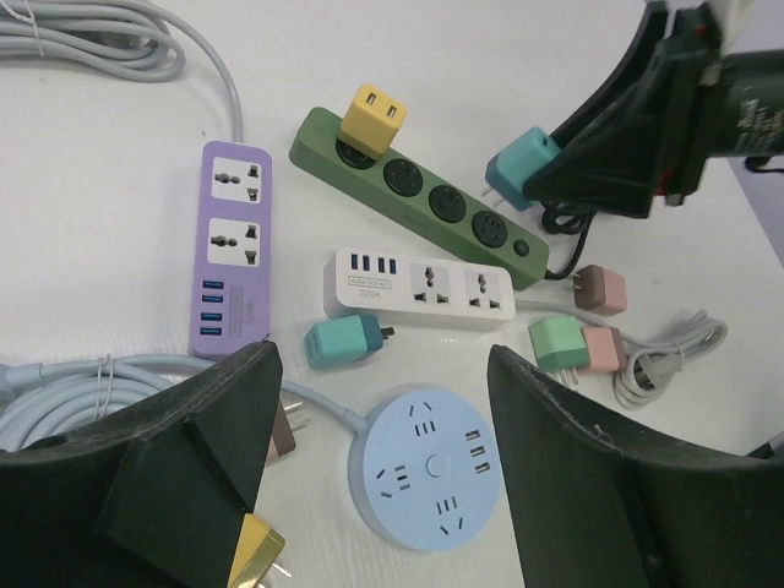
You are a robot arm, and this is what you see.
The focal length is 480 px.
**If the goal is to move the gripper away from the teal plug at (x=338, y=342), is the correct sideways direction left or right?
(a) left (b) right**
(b) right

**Horizontally, is the round blue socket hub at (x=423, y=459) on the left of the gripper?
(a) Yes (b) No**
(b) No

**With respect to the picture, does the round blue socket hub at (x=423, y=459) head down or up to reach the teal plug at (x=338, y=342)?
(a) down (b) up**
(b) up

**Would 2 inches of travel straight ahead put the fingertips short of the teal plug at (x=338, y=342)?
(a) No (b) Yes**
(b) Yes

